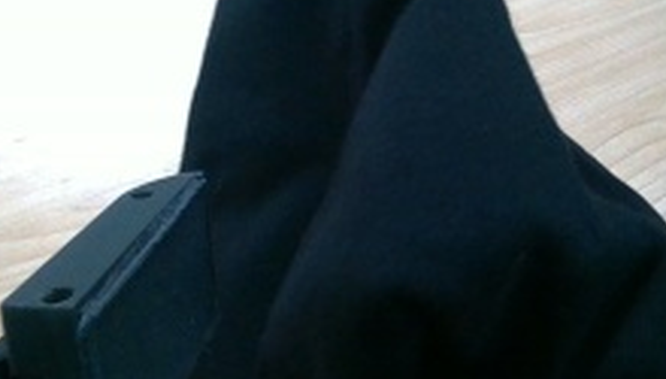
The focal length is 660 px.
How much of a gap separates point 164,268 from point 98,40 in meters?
0.32

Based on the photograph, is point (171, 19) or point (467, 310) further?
point (171, 19)

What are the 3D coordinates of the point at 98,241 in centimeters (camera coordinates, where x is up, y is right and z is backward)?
(-0.6, -2.7, -8.1)

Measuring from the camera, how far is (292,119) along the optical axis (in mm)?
157

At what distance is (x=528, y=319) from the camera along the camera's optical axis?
0.309ft

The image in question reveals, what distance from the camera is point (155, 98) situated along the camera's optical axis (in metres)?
0.33

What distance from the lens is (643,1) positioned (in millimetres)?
415

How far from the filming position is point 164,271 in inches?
3.35

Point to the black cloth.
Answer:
[413, 183]

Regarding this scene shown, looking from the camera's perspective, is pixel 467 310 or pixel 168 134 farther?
pixel 168 134

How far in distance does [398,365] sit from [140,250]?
0.04m

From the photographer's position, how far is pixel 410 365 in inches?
3.81

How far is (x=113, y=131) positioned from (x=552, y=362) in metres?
0.26

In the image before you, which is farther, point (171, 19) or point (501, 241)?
point (171, 19)

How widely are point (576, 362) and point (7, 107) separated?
12.09 inches

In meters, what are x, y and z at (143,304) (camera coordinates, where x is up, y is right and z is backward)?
(-0.013, -0.022, -0.080)

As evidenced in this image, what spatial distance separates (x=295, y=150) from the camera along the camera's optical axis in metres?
0.16

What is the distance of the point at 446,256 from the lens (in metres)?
0.09
